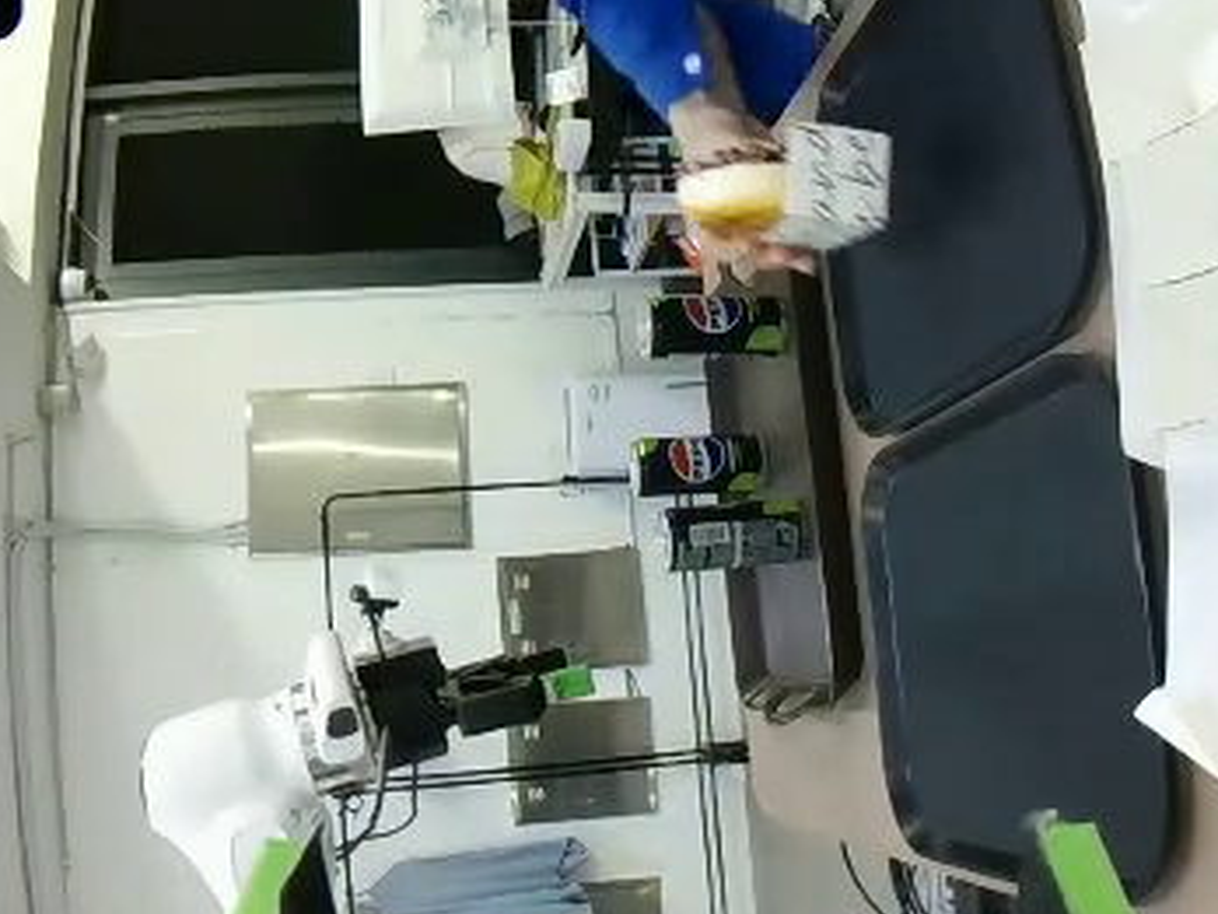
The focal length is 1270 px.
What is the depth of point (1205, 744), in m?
0.423
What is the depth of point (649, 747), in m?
3.590
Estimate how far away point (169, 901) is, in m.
3.538
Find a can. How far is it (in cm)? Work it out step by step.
Pixel: (726, 464)
Edge pixels: (631, 465), (764, 465)
Size in pixels = 764 - 631 = 133 px
Actual size ≈ 11.6 cm
Depth = focal length × actual size / size in pixels = 1270 × 11.6 / 133 = 110.8 cm
